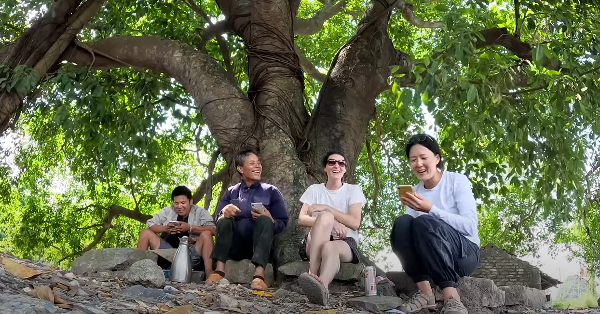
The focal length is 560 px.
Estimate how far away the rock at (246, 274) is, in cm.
450.8
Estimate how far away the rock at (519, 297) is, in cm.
451.2
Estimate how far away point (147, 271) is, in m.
3.830
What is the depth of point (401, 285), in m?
4.602
